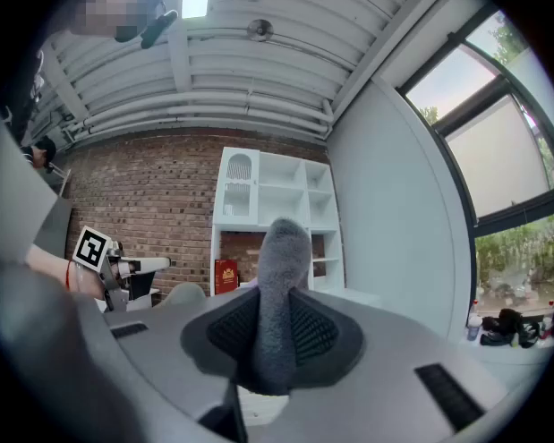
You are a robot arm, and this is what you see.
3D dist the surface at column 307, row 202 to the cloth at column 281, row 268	102.1 cm
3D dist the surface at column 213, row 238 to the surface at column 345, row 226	134.6 cm
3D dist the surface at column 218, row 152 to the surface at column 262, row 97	74.6 cm
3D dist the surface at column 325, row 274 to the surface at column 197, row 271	120.9 cm
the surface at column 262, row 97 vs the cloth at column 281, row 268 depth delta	99.4 cm
